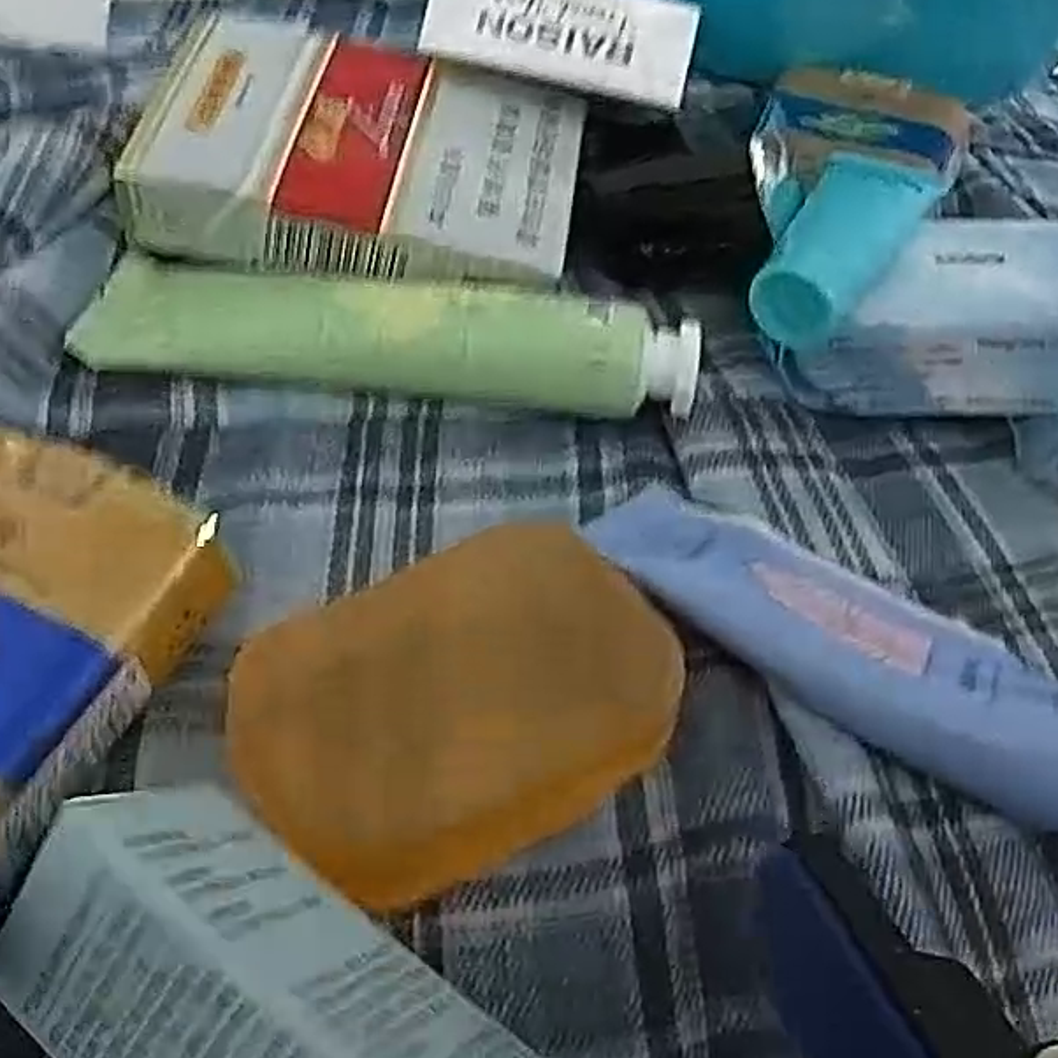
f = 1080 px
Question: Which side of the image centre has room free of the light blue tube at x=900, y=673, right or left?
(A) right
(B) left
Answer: B

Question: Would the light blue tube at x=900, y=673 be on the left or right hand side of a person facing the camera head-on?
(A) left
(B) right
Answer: A

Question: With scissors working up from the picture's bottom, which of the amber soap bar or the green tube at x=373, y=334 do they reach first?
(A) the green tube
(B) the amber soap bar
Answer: B

